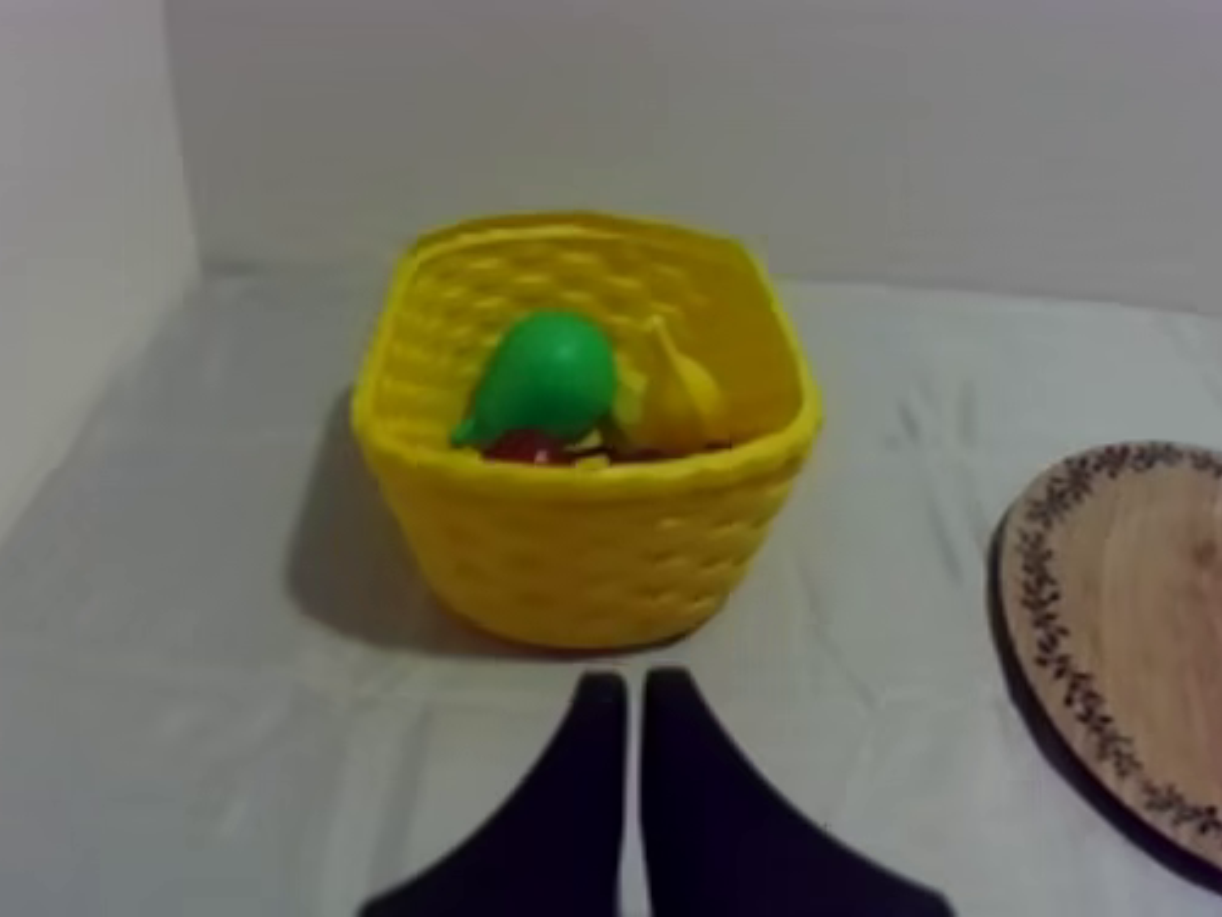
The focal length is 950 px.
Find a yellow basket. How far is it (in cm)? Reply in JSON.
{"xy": [574, 549], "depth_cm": 34.8}
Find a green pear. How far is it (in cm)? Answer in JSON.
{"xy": [545, 379], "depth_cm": 46.6}
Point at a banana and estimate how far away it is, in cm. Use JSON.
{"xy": [676, 391], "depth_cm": 47.3}
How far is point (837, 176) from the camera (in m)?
0.654
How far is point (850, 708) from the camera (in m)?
0.372
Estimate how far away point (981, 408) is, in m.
0.552
